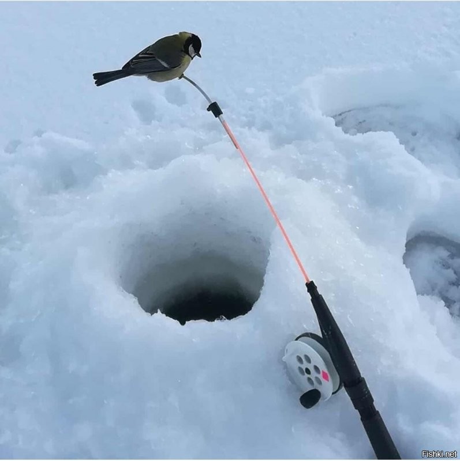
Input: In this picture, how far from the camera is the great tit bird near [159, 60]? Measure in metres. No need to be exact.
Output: ~0.82 metres
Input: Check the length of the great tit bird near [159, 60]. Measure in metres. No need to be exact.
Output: ~0.12 metres
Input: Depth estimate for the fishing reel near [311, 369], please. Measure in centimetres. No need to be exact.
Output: ~66 centimetres
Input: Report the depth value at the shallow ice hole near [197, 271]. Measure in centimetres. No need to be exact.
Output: ~91 centimetres
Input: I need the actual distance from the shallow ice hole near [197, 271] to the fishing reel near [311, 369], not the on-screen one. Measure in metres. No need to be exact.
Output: ~0.28 metres
